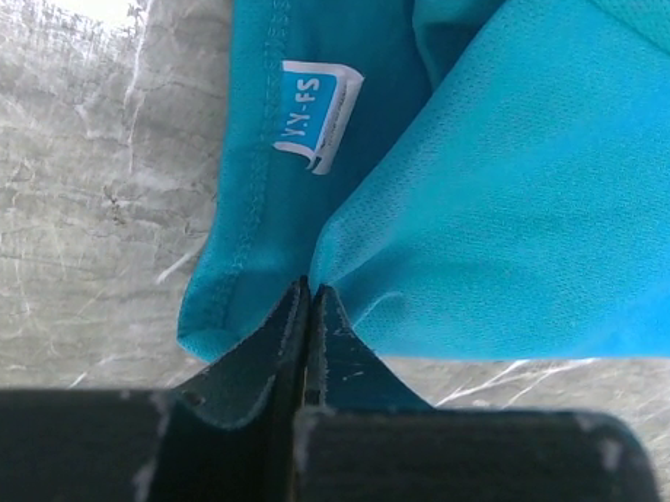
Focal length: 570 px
[request] How far does the camera sit from the spot at (564,303), in cm?
[reply] 17.8
[request] Tell me if the spot at (274,243) is nearer to the camera than 30 cm. True or false?
[reply] true
[request] The spot at (274,243) to the spot at (417,274), how far, in cm?
[reply] 4.2
